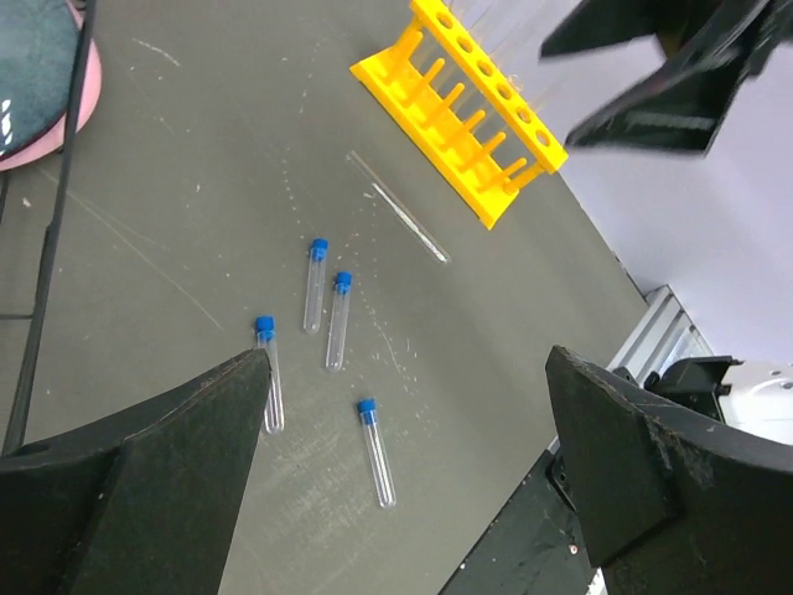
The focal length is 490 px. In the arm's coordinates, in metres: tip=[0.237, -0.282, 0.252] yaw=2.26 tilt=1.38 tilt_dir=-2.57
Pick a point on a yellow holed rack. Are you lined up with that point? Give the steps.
Yellow holed rack: pixel (488, 186)
Spot straight below the gripper: (228, 461)
Error right in the picture: about 0.232 m
Error up in the picture: about 0.319 m
Picture right, in the arm's axes = (cos(yaw), sin(yaw)) = (cos(2.26), sin(2.26)) = (-0.636, 0.772)
Picture up, in the arm's axes = (-sin(yaw), cos(yaw)) = (-0.772, -0.636)
Move = error right * picture right + error up * picture up = 0.232 * (-0.636, 0.772) + 0.319 * (-0.772, -0.636) = (-0.394, -0.024) m
Target = tip + move = (0.237, -0.282) + (-0.394, -0.024) = (-0.157, -0.306) m
Distance to move = sqrt((-0.394)^2 + (-0.024)^2) = 0.395 m
Lined up (within 0.02 m)? 0.395 >= 0.02, so no
